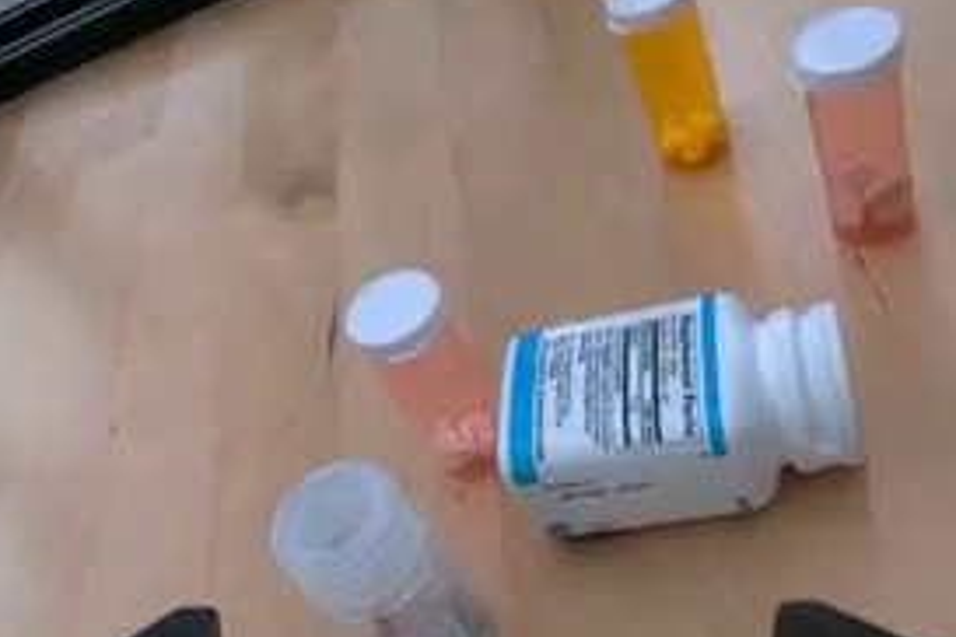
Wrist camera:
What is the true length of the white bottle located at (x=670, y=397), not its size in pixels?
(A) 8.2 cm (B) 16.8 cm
A
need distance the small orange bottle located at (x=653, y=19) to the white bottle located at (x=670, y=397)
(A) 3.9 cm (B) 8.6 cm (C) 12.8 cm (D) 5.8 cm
C
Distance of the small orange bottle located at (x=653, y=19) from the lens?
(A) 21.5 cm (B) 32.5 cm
B
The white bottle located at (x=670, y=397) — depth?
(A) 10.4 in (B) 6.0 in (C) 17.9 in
A
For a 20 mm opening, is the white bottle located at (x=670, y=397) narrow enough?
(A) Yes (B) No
B
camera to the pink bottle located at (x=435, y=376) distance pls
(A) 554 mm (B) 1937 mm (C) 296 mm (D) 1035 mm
C
